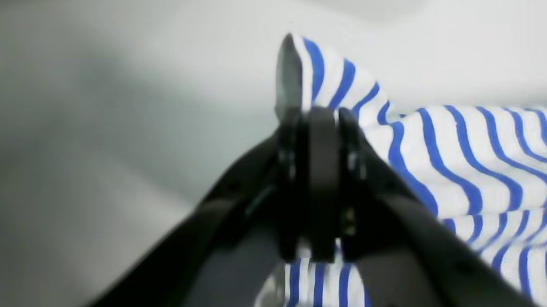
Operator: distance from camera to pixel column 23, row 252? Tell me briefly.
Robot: Maybe 28.5 cm.
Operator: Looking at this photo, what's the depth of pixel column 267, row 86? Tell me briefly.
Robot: Somewhere near 27.7 cm.
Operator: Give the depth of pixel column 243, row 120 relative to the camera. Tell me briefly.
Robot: Approximately 27.4 cm.
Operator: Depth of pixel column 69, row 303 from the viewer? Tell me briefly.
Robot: Depth: 27.1 cm.
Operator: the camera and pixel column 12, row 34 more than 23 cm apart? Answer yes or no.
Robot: yes
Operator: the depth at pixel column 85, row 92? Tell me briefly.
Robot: I'd estimate 30.4 cm.
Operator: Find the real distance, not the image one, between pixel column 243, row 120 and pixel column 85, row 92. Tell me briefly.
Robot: Roughly 13.2 cm.
